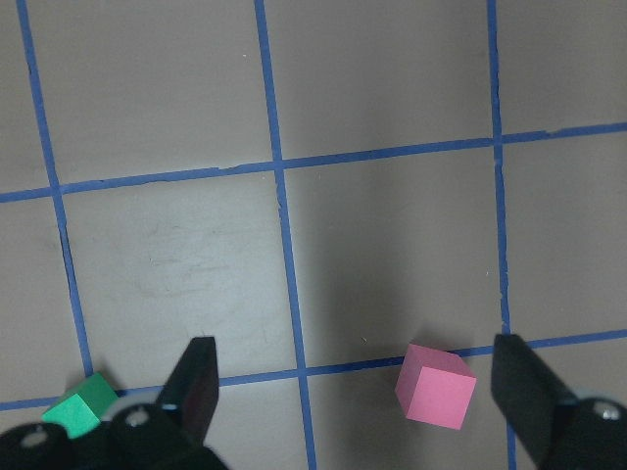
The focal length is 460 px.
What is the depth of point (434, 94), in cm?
48.9
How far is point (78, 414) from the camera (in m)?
0.47
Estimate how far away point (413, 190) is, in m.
0.50
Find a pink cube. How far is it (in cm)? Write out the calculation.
Position in the image: (436, 382)
Edge pixels: (398, 376), (470, 397)
Size in pixels = sqrt((470 - 398)^2 + (397 - 376)^2) = 75 px
Real size ≈ 8.0 cm
Depth = focal length * real size / size in pixels = 460 * 8.0 / 75 = 49.1 cm
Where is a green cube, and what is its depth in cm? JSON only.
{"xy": [79, 410], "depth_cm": 47.3}
